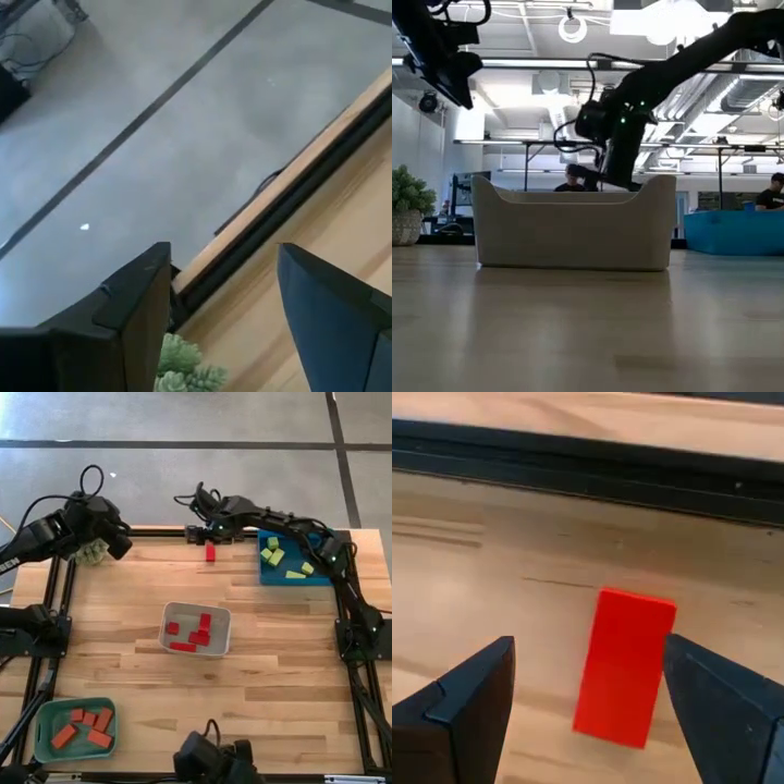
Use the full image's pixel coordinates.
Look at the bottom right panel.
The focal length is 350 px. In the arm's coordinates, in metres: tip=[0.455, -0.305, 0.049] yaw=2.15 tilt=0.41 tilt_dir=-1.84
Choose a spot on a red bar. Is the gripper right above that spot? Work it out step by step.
Red bar: at (624, 668)
Going straight down, the gripper lands at: (609, 631)
Offset right in the image ≈ 0.006 m
Offset up in the image ≈ -0.015 m
Image right, in the arm's axes = (cos(yaw), sin(yaw)) = (cos(2.15), sin(2.15)) = (-0.547, 0.837)
Image up, in the arm's axes = (-sin(yaw), cos(yaw)) = (-0.837, -0.547)
Move = offset right · image right + offset up · image up = 0.006 · (-0.547, 0.837) + (-0.015) · (-0.837, -0.547) = (0.009, 0.013) m
Target = tip + move = (0.455, -0.305) + (0.009, 0.013) = (0.464, -0.292) m
Distance to move = √(0.009² + 0.013²) = 0.016 m
Lined up (within 0.02 m)? 0.016 < 0.02, so yes
